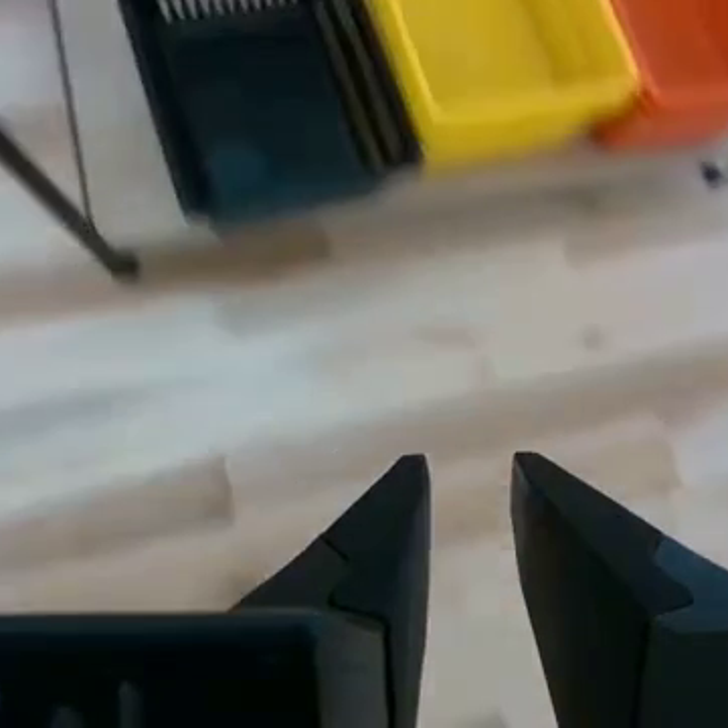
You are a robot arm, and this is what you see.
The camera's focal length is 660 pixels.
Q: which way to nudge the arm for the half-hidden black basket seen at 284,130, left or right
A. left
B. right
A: A
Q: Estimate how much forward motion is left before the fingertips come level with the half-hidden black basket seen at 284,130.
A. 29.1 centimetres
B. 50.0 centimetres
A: A
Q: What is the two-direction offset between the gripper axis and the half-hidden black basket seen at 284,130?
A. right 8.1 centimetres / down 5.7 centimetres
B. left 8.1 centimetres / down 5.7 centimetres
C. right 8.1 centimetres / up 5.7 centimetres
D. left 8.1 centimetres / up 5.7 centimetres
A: D
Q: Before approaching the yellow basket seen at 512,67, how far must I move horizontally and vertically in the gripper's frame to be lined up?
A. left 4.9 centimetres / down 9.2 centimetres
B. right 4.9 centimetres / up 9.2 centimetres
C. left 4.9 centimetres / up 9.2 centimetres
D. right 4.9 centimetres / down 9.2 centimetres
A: B
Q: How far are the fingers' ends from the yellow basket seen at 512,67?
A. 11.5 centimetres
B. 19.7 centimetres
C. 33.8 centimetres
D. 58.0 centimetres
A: C
